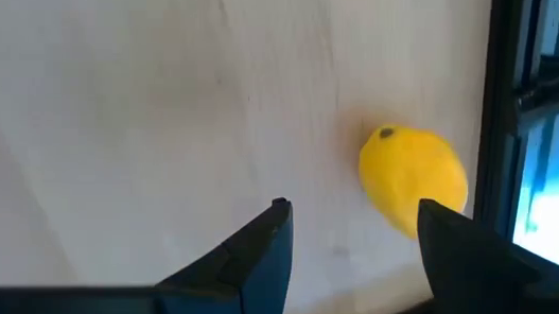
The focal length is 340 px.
[request] i need the depth for the yellow lemon
No need to be exact. Write numbers in words.
[reply] Sixteen centimetres
[request] In order to align with the yellow lemon, should the arm translate left or right?
[reply] Right
